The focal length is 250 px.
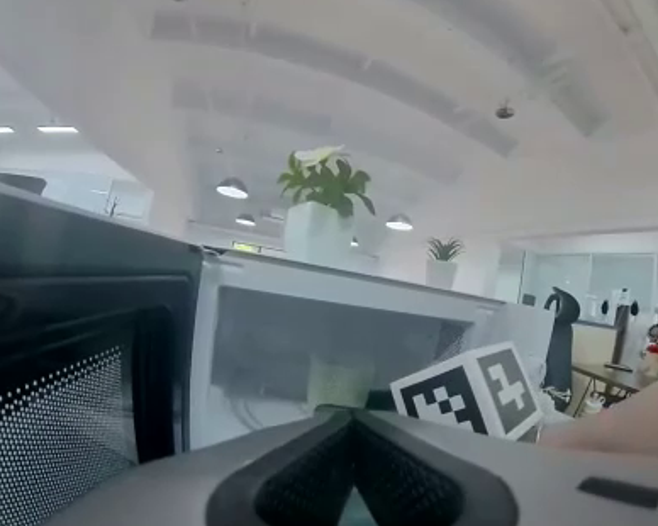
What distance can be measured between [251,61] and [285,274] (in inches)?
152.21

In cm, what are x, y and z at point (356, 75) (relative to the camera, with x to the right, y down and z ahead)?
(32.7, -243.1, 290.8)

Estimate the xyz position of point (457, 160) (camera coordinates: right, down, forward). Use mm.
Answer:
(2165, -1791, 3941)

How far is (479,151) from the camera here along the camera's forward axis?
3618 mm

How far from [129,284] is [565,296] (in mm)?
1475

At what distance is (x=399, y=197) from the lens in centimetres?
532.2

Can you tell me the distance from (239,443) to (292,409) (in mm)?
316

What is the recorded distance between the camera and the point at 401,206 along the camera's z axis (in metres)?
5.498

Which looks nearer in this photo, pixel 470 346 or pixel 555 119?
pixel 470 346

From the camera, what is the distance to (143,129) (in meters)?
3.435

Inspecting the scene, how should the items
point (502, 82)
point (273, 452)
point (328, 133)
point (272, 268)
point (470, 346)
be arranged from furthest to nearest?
1. point (328, 133)
2. point (502, 82)
3. point (470, 346)
4. point (272, 268)
5. point (273, 452)

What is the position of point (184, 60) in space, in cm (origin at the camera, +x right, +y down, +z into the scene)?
(-199.4, -276.1, 276.4)

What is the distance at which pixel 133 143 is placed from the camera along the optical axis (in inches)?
134.81

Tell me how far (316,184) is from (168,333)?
0.204m

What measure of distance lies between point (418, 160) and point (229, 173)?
12.468 feet

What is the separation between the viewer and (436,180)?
15.071 ft

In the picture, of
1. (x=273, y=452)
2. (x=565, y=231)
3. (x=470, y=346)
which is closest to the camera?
(x=273, y=452)

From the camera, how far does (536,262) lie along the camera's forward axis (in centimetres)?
379.4

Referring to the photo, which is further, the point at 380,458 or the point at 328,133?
the point at 328,133

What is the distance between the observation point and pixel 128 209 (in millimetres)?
4081

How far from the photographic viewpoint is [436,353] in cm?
32.4

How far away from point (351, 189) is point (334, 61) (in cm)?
346.7

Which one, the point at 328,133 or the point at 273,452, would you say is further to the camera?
the point at 328,133
